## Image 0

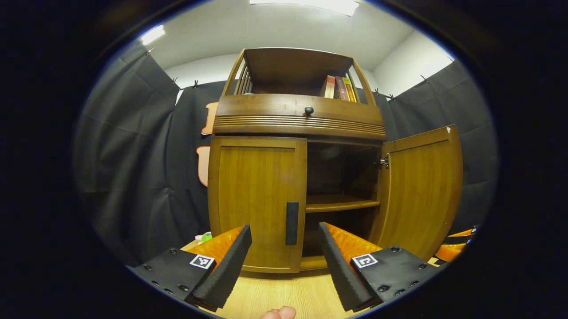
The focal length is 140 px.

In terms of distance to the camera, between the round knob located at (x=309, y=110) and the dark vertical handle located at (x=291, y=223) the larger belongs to the round knob.
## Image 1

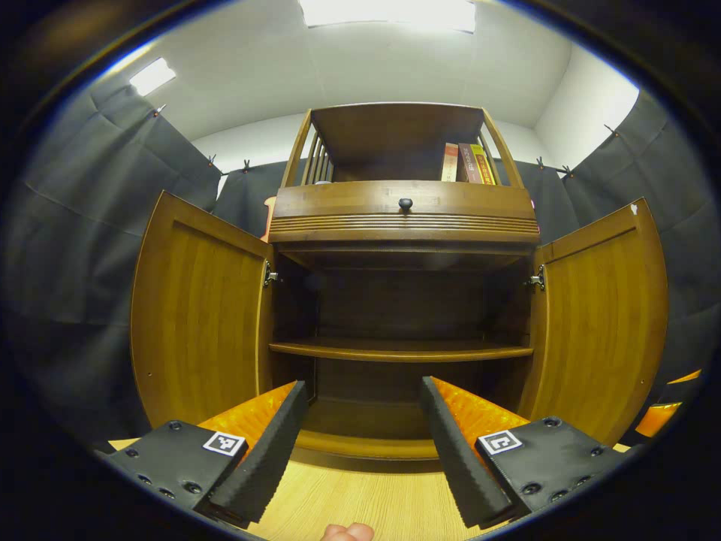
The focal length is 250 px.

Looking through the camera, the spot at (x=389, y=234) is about 17.6 in away.
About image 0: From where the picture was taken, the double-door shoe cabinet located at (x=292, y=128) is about 15.6 in away.
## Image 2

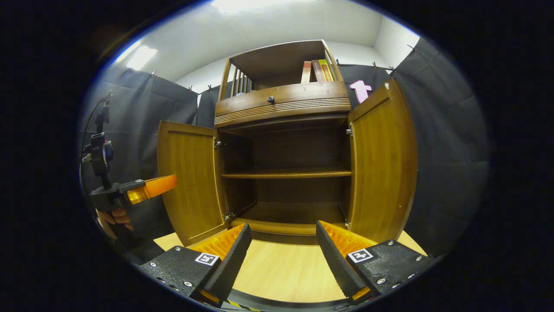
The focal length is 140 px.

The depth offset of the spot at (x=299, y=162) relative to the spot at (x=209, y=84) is -17.7 in.
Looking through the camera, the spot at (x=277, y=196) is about 36.7 in away.
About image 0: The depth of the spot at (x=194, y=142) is 35.8 in.
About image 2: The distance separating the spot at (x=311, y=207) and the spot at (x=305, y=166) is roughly 11.8 in.
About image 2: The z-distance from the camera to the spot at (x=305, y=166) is 34.0 in.
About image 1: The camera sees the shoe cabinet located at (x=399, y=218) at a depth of 17.8 in.
